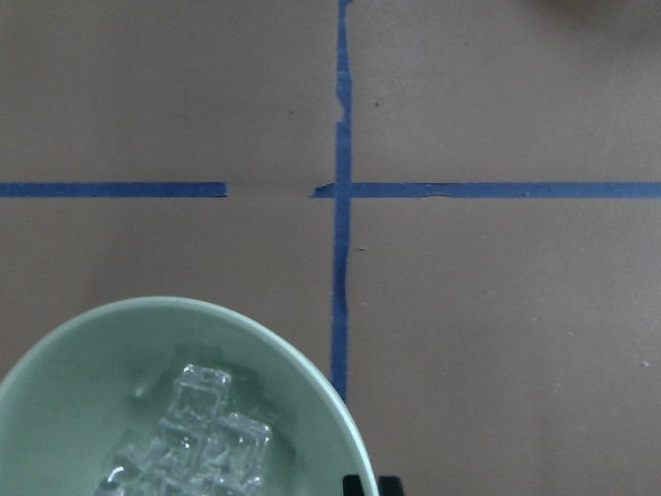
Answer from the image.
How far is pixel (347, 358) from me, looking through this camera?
approx. 27.9 centimetres
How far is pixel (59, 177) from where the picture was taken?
approx. 30.2 centimetres
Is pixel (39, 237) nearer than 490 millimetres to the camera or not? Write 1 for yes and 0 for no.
1
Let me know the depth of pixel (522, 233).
approx. 29.3 centimetres
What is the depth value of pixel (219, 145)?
approx. 30.5 centimetres
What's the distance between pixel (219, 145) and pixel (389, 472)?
approx. 22.1 centimetres
